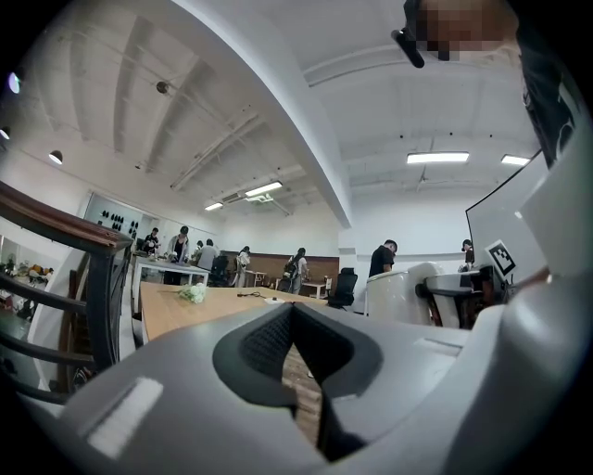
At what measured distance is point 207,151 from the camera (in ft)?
9.406

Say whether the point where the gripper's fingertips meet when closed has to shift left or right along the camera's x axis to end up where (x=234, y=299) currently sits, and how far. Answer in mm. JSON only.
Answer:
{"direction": "left", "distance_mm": 450}

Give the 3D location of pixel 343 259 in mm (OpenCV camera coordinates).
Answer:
(1280, 628, 3571)

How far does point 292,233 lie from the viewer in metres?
4.701

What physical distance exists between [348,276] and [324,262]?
95.1 cm

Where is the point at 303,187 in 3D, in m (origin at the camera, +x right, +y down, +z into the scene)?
(0.252, -1.432, 4.052)

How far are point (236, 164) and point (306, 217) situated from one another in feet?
8.730

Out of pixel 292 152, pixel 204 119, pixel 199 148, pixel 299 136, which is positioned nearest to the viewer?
pixel 299 136

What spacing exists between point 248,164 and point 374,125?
3.113m

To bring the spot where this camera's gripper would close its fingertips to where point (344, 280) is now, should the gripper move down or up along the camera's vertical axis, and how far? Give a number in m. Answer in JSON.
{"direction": "down", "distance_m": 1.031}

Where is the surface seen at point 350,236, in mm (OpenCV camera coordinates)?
(1446, 11, 3488)

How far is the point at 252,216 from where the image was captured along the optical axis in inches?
228.91

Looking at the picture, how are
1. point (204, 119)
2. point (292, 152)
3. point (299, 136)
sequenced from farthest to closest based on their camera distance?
1. point (204, 119)
2. point (292, 152)
3. point (299, 136)

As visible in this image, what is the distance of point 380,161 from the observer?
8.837 feet

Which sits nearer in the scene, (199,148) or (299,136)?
(299,136)

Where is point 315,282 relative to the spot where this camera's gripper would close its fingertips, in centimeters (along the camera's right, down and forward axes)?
(53.1, 118.2, 344.7)

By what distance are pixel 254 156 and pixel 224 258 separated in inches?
140.12

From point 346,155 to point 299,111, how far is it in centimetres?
200.6

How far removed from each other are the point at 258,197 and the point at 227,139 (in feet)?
5.540

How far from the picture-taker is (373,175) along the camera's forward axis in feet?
10.407

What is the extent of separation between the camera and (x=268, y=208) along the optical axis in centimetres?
534.6

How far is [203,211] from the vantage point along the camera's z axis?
583.1 centimetres

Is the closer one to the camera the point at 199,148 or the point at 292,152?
the point at 292,152

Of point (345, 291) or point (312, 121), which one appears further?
point (345, 291)

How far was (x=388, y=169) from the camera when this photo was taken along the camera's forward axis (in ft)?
9.310

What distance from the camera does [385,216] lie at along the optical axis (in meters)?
3.371

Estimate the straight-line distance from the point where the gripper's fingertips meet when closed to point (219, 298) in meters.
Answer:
1.008
